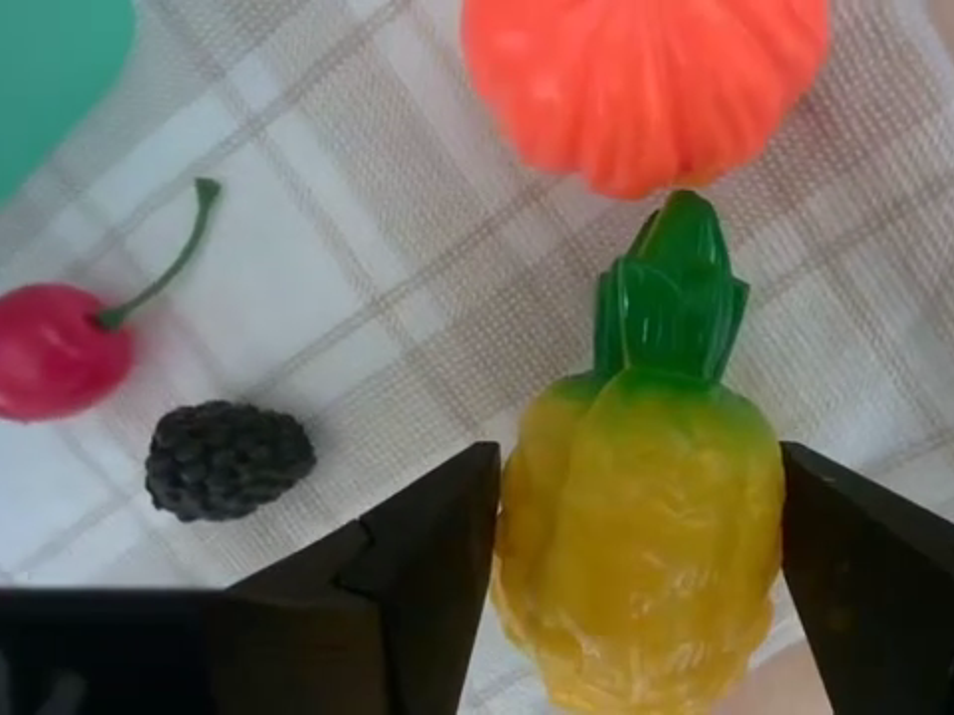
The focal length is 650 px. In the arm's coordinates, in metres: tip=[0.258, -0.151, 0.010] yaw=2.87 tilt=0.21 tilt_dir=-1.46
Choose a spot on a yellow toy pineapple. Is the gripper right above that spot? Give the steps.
Yellow toy pineapple: pixel (640, 547)
Spot straight below the gripper: (634, 476)
Gap right in the picture ≈ 0.001 m
Gap up in the picture ≈ 0.000 m
Picture right, in the arm's axes = (cos(yaw), sin(yaw)) = (cos(2.87), sin(2.87)) = (-0.963, 0.268)
Picture up, in the arm's axes = (-sin(yaw), cos(yaw)) = (-0.268, -0.963)
Move = gap right * picture right + gap up * picture up = 0.001 * (-0.963, 0.268) + 0.000 * (-0.268, -0.963) = (-0.001, 0.000) m
New position = tip + move = (0.258, -0.151) + (-0.001, 0.000) = (0.257, -0.151) m
Distance to move = sqrt((-0.001)^2 + 0.000^2) = 0.001 m
Lined up (within 0.02 m)? 0.001 < 0.02, so yes
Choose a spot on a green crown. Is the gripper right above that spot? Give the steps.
Green crown: pixel (668, 298)
Spot straight below the gripper: (634, 476)
Gap right in the picture ≈ 0.005 m
Gap up in the picture ≈ 0.031 m
Picture right, in the arm's axes = (cos(yaw), sin(yaw)) = (cos(2.87), sin(2.87)) = (-0.963, 0.268)
Picture up, in the arm's axes = (-sin(yaw), cos(yaw)) = (-0.268, -0.963)
Move = gap right * picture right + gap up * picture up = 0.005 * (-0.963, 0.268) + 0.031 * (-0.268, -0.963) = (-0.013, -0.029) m
New position = tip + move = (0.258, -0.151) + (-0.013, -0.029) = (0.245, -0.180) m
Distance to move = sqrt((-0.013)^2 + (-0.029)^2) = 0.032 m
Lined up (within 0.02 m)? 0.032 >= 0.02, so no
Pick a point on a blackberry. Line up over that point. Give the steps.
Blackberry: pixel (227, 461)
Spot straight below the gripper: (634, 476)
Gap right in the picture ≈ -0.070 m
Gap up in the picture ≈ 0.002 m
Picture right, in the arm's axes = (cos(yaw), sin(yaw)) = (cos(2.87), sin(2.87)) = (-0.963, 0.268)
Picture up, in the arm's axes = (-sin(yaw), cos(yaw)) = (-0.268, -0.963)
Move = gap right * picture right + gap up * picture up = -0.070 * (-0.963, 0.268) + 0.002 * (-0.268, -0.963) = (0.067, -0.021) m
New position = tip + move = (0.258, -0.151) + (0.067, -0.021) = (0.325, -0.172) m
Distance to move = sqrt(0.067^2 + (-0.021)^2) = 0.070 m
Lined up before the move (within 0.02 m)? 0.070 >= 0.02, so no
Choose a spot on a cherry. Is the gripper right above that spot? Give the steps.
Cherry: pixel (42, 352)
Spot straight below the gripper: (634, 476)
Gap right in the picture ≈ -0.101 m
Gap up in the picture ≈ 0.022 m
Picture right, in the arm's axes = (cos(yaw), sin(yaw)) = (cos(2.87), sin(2.87)) = (-0.963, 0.268)
Picture up, in the arm's axes = (-sin(yaw), cos(yaw)) = (-0.268, -0.963)
Move = gap right * picture right + gap up * picture up = -0.101 * (-0.963, 0.268) + 0.022 * (-0.268, -0.963) = (0.091, -0.048) m
New position = tip + move = (0.258, -0.151) + (0.091, -0.048) = (0.349, -0.199) m
Distance to move = sqrt(0.091^2 + (-0.048)^2) = 0.103 m
Lined up (within 0.02 m)? 0.103 >= 0.02, so no
